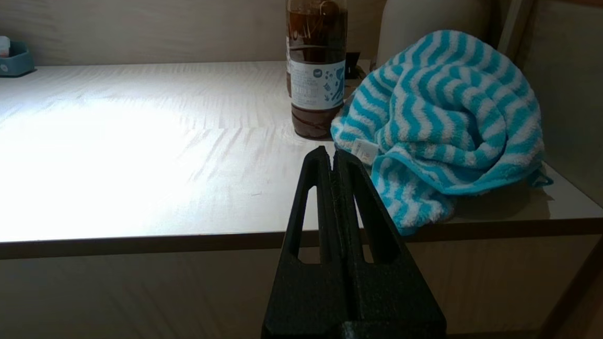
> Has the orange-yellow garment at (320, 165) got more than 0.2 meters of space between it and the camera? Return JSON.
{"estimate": null}
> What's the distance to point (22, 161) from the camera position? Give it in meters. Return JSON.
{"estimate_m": 0.391}
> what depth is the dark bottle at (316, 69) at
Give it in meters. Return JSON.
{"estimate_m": 0.378}
